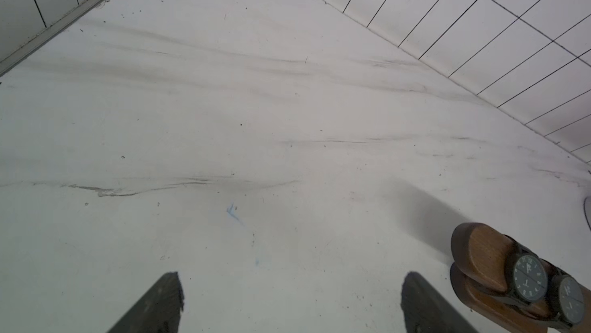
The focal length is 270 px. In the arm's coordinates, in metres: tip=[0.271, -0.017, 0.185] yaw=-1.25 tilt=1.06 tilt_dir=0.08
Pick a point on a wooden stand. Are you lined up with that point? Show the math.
Wooden stand: pixel (485, 273)
Where the gripper would land, going straight down: (208, 297)
Offset right in the picture: about 0.235 m
Offset up in the picture: about 0.018 m
Picture right, in the arm's axes = (cos(yaw), sin(yaw)) = (cos(-1.25), sin(-1.25)) = (0.315, -0.949)
Picture up, in the arm's axes = (-sin(yaw), cos(yaw)) = (0.949, 0.315)
Move = offset right * picture right + offset up * picture up = 0.235 * (0.315, -0.949) + 0.018 * (0.949, 0.315) = (0.091, -0.217) m
Goal = tip + move = (0.271, -0.017) + (0.091, -0.217) = (0.362, -0.234) m
Distance to move = sqrt(0.091^2 + (-0.217)^2) = 0.235 m
Lined up (within 0.02 m)? 0.235 >= 0.02, so no
